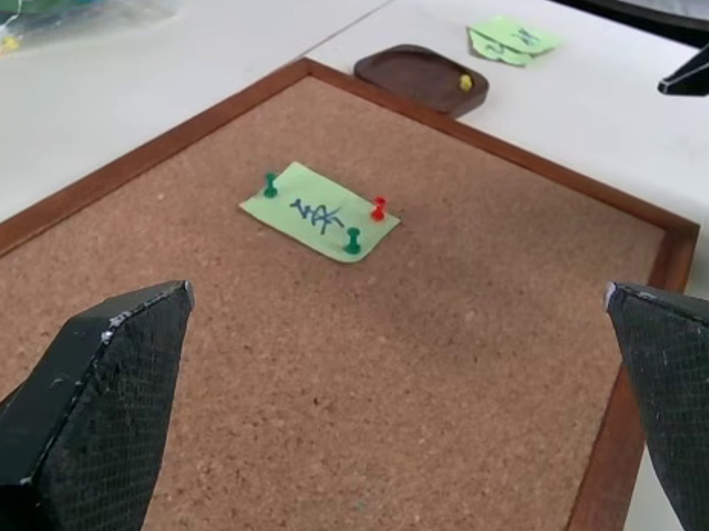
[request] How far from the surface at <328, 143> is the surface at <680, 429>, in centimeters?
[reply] 31.7 centimeters
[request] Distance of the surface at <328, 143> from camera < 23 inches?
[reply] Yes
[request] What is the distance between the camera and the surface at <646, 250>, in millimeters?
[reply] 343 millimeters
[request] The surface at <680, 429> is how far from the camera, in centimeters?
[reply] 8.3 centimeters
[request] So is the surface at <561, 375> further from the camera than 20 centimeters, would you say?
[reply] Yes
